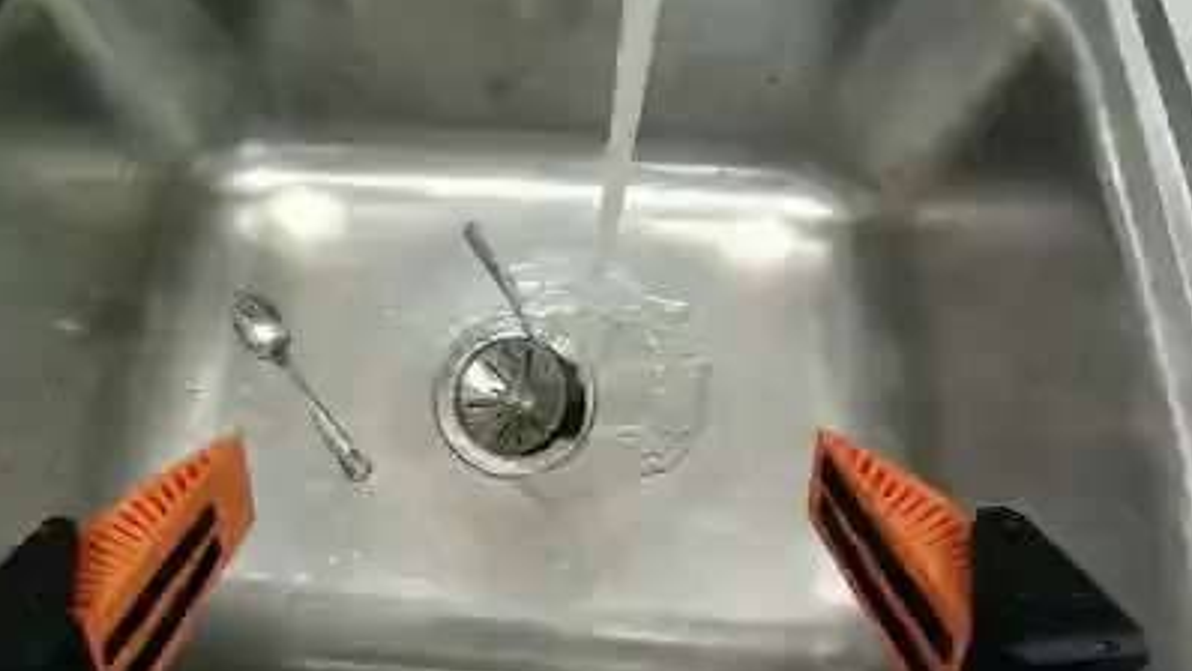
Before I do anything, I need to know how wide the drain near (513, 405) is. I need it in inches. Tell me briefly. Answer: Around 4.5 inches across.
